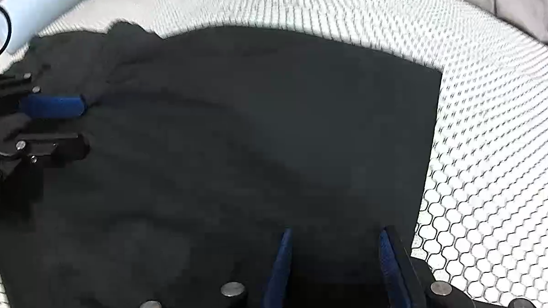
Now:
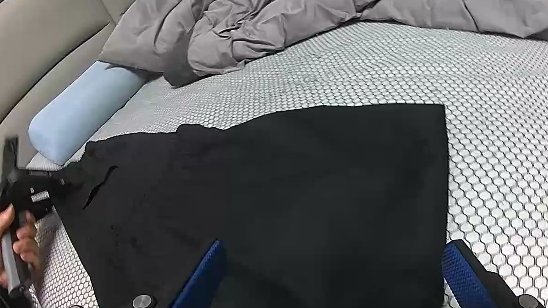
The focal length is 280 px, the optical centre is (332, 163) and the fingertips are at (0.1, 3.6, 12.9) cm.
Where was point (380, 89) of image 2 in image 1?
[368, 32]
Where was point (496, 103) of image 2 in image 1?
[500, 94]
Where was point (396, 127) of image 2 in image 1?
[379, 77]
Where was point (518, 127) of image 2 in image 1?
[515, 127]
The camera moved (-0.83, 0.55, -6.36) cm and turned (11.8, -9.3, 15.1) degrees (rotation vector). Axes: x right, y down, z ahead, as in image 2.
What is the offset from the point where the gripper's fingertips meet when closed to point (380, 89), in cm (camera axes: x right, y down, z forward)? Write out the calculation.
Match in image 1: (368, 32)
Lens distortion: too large to triangulate
Estimated depth ≈ 34.8 cm
Right of the camera ≈ 6.1 cm
Down from the camera ≈ -9.6 cm
Offset = (right, down, depth) - fingertips = (6.1, -9.6, 34.8) - (0.1, 3.6, 12.9) = (6.0, -13.2, 21.9) cm
Would closing now pinch that exact spot? no
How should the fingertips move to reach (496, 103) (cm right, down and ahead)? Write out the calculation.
Match in image 1: (500, 94)
Lens distortion: too large to triangulate
Estimated depth ≈ 27.7 cm
Right of the camera ≈ 18.8 cm
Down from the camera ≈ -6.9 cm
Offset = (right, down, depth) - fingertips = (18.8, -6.9, 27.7) - (0.1, 3.6, 12.9) = (18.7, -10.5, 14.8) cm
Would closing now pinch that exact spot? no
